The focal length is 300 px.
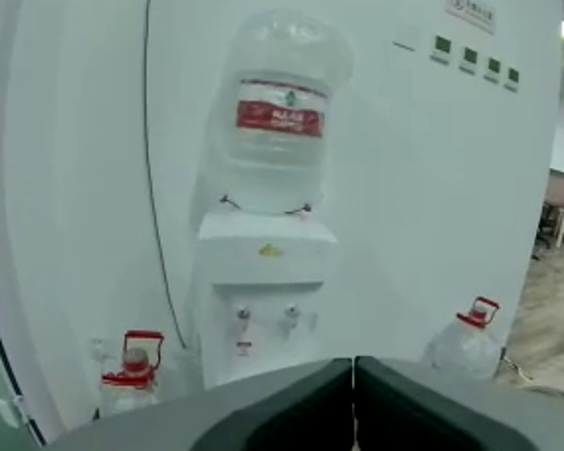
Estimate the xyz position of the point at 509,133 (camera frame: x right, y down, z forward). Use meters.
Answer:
(0.910, -0.387, 0.958)

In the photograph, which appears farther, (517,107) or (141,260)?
(517,107)

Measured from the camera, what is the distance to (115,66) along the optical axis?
708 mm

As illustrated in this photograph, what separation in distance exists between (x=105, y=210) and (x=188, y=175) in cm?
25.0

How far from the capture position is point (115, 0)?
66.0cm

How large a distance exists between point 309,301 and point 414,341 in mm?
721

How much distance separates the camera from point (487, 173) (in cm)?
98.4

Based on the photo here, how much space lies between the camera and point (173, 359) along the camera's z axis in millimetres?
927

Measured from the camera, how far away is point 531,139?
98.7 cm

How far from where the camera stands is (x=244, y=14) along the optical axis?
72.5 centimetres

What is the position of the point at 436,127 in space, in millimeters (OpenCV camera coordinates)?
(517, -344, 900)

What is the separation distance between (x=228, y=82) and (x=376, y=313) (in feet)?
2.930

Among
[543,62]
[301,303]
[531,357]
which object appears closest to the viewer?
[301,303]

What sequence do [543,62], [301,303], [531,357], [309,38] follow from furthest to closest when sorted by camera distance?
1. [531,357]
2. [543,62]
3. [301,303]
4. [309,38]

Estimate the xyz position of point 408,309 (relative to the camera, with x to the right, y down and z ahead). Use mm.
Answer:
(482, 335, 1066)

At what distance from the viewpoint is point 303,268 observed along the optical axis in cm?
63.6

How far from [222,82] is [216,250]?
0.355 metres

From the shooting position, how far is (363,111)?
84.9 centimetres

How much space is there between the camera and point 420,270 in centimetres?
102.9

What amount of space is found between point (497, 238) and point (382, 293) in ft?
1.974

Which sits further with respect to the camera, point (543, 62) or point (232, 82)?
point (543, 62)

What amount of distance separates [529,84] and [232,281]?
1381mm

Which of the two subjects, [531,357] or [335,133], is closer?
[335,133]
